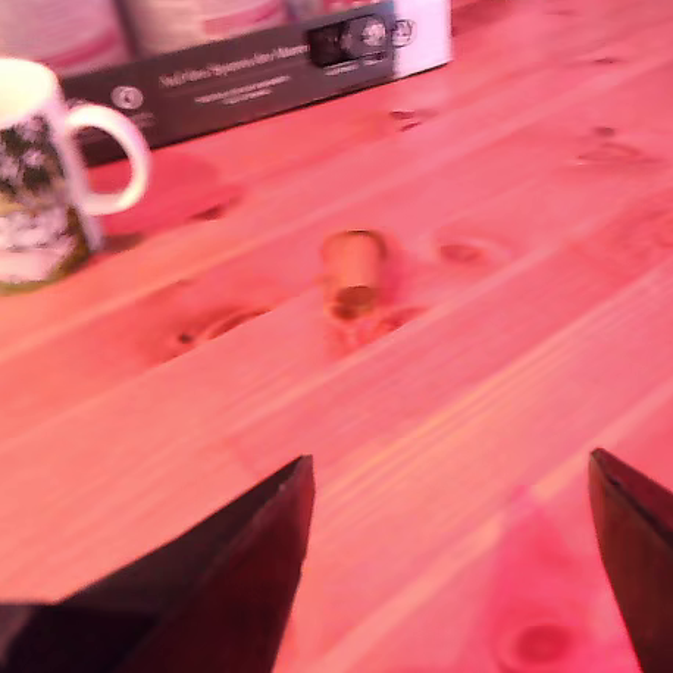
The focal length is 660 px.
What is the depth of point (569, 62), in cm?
48.2
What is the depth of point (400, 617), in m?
0.197
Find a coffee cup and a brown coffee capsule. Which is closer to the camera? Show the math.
Coffee cup: pixel (13, 174), depth: about 27.2 cm
Brown coffee capsule: pixel (354, 269), depth: about 31.6 cm
Comparison: 27.2 < 31.6
Answer: coffee cup
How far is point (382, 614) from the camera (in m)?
0.198
